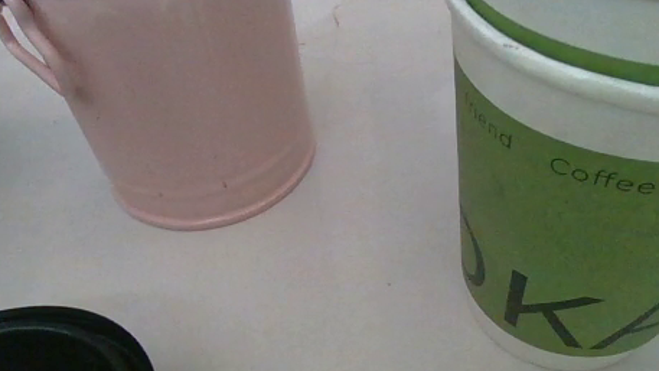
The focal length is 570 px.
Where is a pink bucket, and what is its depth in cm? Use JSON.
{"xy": [153, 10], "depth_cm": 15.8}
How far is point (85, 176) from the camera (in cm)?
25.3
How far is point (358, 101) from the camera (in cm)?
27.1
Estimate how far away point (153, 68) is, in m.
0.170
